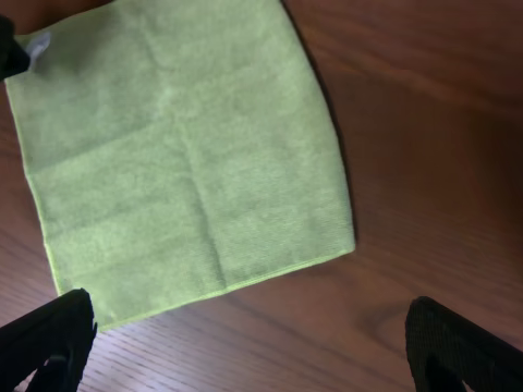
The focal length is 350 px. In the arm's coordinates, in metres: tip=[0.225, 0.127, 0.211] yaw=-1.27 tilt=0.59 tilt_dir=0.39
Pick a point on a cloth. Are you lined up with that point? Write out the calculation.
Cloth: pixel (186, 174)
Going straight down, the gripper lands at: (263, 274)
Offset right in the image ≈ -0.071 m
Offset up in the image ≈ 0.090 m
Image right, in the arm's axes = (cos(yaw), sin(yaw)) = (cos(-1.27), sin(-1.27)) = (0.296, -0.955)
Image up, in the arm's axes = (-sin(yaw), cos(yaw)) = (0.955, 0.296)
Move = offset right × image right + offset up × image up = -0.071 × (0.296, -0.955) + 0.090 × (0.955, 0.296) = (0.065, 0.094) m
Goal = tip + move = (0.225, 0.127) + (0.065, 0.094) = (0.290, 0.221) m
Distance to move = √(0.065² + 0.094²) = 0.114 m
Lined up (within 0.02 m)? 0.114 ≥ 0.02, so no
